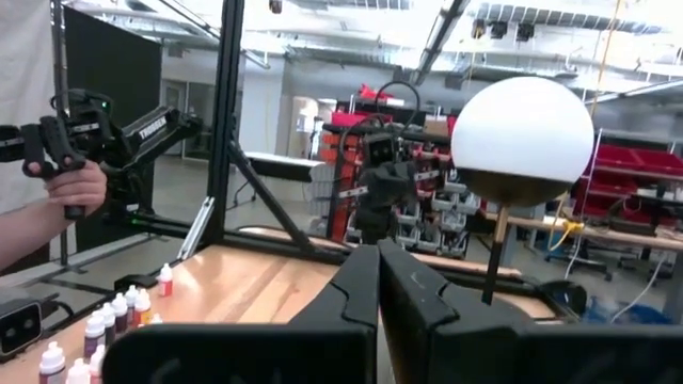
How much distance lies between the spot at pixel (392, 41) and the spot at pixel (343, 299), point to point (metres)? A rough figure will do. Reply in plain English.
I'd say 4.6 m.

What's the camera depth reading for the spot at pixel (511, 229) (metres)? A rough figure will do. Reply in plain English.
Looks like 2.4 m.

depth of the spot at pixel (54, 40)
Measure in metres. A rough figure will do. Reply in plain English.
Somewhere near 1.9 m.

